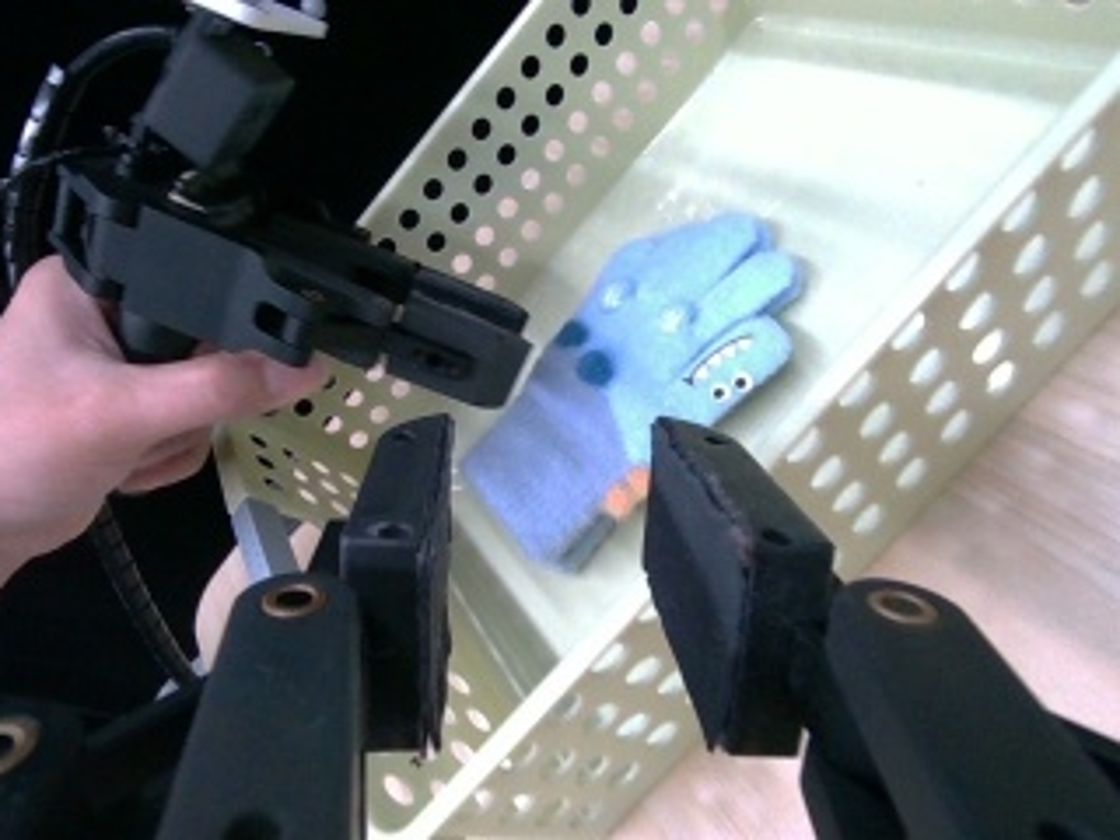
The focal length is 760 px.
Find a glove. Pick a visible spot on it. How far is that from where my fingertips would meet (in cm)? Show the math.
Where the fingertips would meet: pixel (535, 464), depth ≈ 11.2 cm
Glove: pixel (663, 369), depth ≈ 24.6 cm
Forward = object depth - fingertip depth = 24.6 - 11.2 = 13.4 cm
Right of the fingertips ≈ 5.2 cm
Down from the fingertips ≈ -2.3 cm
Straight-line distance = sqrt(forward^2 + right^2 + down^2) = sqrt(13.4^2 + 5.2^2 + (-2.3)^2) = 14.6 cm
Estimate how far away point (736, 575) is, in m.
0.074
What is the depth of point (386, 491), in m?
0.082
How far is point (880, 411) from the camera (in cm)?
16.1
